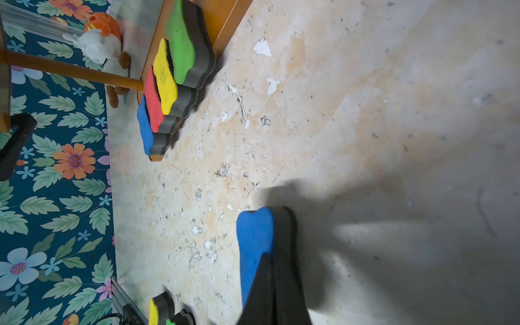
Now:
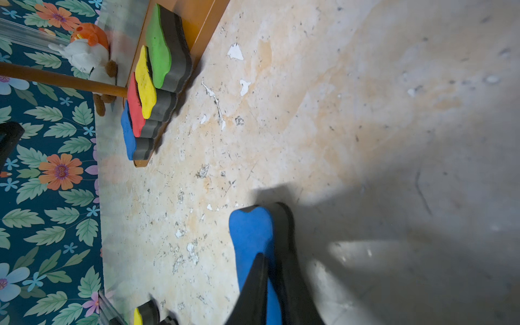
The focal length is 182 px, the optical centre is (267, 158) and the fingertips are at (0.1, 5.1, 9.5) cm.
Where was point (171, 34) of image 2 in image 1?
[193, 27]
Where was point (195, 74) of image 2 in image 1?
[217, 69]
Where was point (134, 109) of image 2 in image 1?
[152, 104]
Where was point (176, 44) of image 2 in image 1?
[199, 38]
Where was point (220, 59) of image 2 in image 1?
[245, 55]
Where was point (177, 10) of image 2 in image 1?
[198, 1]
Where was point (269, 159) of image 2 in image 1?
[299, 163]
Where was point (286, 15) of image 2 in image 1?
[325, 10]
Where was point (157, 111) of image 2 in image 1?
[176, 107]
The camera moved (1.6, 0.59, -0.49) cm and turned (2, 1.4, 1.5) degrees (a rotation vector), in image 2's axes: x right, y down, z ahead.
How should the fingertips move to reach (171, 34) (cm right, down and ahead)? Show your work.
Match in image 1: (193, 27)
Lens distortion: small
Corrected for the turn = (193, 27) rotated by (-2, -1.4, -1.5) degrees = (186, 37)
Disparity in x = 186 - 171 = 15 px
Pixels from centre = 186 - 267 = -81 px
Depth = (focal length * move right - pixels from centre * move ahead) / disparity = (182 * 1.6 - (-81) * (-0.49)) / 15 = (291.2 - 39.69) / 15 = 251.51 / 15 = 16.8 cm
Right of the camera ≈ -9.0 cm
Down from the camera ≈ -10.7 cm
Offset = (right, down, depth) - fingertips = (-9.0, -10.7, 16.8) - (0.1, 5.1, 9.5) = (-9.1, -15.8, 7.3) cm
Between the fingers? no
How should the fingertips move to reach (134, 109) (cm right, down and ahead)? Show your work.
Match in image 1: (152, 104)
Lens distortion: small, but non-square pixels can throw off triangulation
Estimated depth ≈ 20.7 cm
Right of the camera ≈ -15.3 cm
Down from the camera ≈ -5.2 cm
Offset = (right, down, depth) - fingertips = (-15.3, -5.2, 20.7) - (0.1, 5.1, 9.5) = (-15.4, -10.3, 11.2) cm
Between the fingers? no
